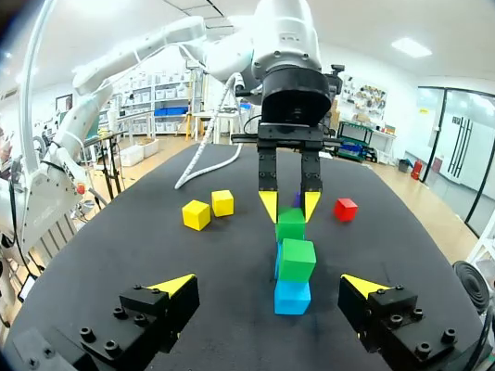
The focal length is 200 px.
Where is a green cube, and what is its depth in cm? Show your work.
Position in the image: (298, 253)
Endpoints: (295, 281), (300, 240)
Size in the image = sqrt((300 - 295)^2 + (281 - 240)^2) = 41 px
Physical size: about 3.9 cm
Distance = focal length * physical size / size in the image = 200 * 3.9 / 41 = 19.0 cm
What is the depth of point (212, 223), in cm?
28.8
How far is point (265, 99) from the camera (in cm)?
16.0
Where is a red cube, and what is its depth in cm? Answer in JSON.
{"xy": [345, 211], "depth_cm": 33.2}
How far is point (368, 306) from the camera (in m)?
0.068
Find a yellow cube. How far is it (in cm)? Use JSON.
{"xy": [196, 211], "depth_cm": 25.8}
